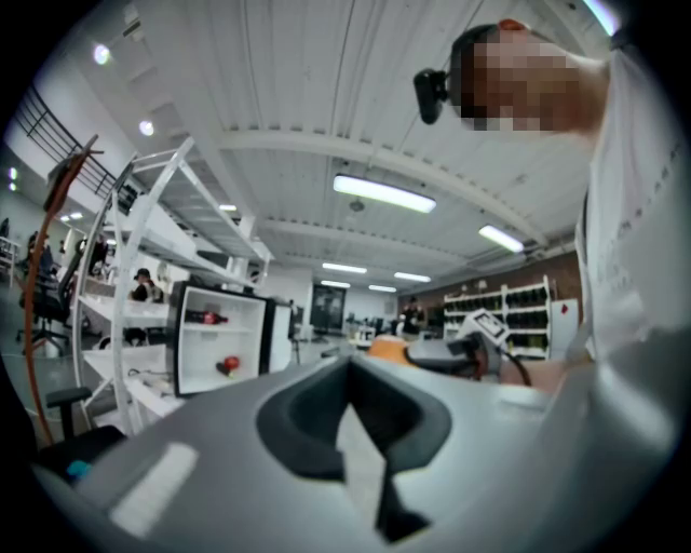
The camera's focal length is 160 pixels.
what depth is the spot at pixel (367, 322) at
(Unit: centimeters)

The distance between the camera and the spot at pixel (367, 322) comes out to 497 cm.

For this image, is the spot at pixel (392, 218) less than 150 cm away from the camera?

no

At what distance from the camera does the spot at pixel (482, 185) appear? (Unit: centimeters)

By my estimate, the spot at pixel (482, 185) is 156 cm from the camera.

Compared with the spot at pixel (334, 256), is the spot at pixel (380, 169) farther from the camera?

no

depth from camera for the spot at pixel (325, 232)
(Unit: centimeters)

In camera coordinates, the spot at pixel (325, 232) has a depth of 316 cm.

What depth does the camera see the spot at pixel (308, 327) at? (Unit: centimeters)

The camera sees the spot at pixel (308, 327) at a depth of 470 cm.

